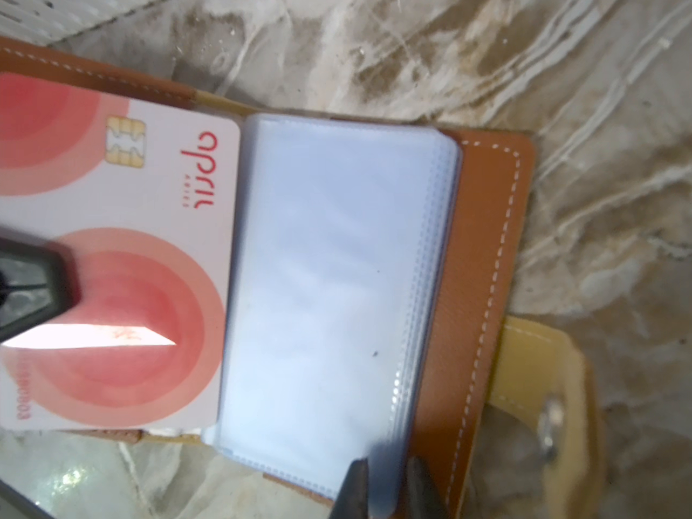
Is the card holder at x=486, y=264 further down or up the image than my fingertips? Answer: up
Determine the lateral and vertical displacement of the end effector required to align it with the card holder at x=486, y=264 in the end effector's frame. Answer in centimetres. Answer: 2.5 right; 4.9 up
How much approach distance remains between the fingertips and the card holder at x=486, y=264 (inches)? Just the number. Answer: 0.7
